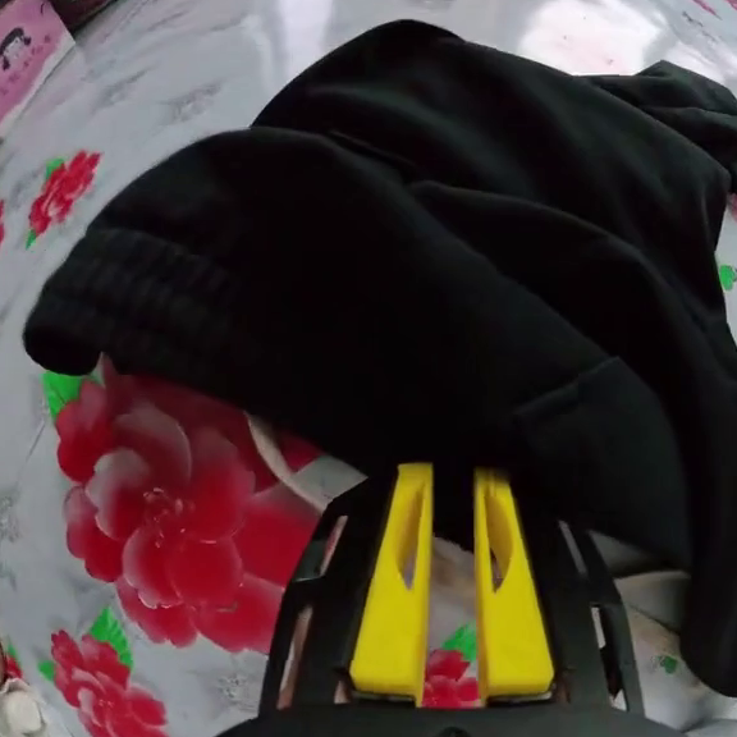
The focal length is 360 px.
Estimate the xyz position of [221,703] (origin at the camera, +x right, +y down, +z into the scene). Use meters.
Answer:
(-0.108, 0.190, 0.151)

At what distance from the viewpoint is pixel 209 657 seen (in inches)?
6.19

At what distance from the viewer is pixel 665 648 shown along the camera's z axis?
0.133m

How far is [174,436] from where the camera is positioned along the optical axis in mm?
176

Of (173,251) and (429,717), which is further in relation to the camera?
(173,251)

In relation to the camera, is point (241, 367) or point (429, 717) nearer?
point (429, 717)

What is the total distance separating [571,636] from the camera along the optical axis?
0.160ft

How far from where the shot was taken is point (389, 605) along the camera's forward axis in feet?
0.213

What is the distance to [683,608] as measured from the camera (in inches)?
5.46

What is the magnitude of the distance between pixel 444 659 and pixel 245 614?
0.115 metres

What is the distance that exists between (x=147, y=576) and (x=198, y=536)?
0.158 feet

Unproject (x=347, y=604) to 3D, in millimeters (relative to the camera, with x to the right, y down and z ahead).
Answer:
(-7, 49, 67)

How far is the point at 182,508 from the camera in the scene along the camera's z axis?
17.0cm

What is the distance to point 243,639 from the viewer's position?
0.159 metres

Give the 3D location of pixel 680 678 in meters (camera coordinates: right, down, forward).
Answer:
(0.222, 0.218, 0.123)

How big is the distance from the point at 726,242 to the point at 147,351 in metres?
0.389

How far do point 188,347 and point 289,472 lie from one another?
76 millimetres

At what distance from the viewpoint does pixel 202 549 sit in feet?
0.547

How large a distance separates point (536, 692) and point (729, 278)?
1.008 feet

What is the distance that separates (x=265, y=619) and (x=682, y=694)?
31.6 centimetres

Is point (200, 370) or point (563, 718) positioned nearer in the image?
point (563, 718)
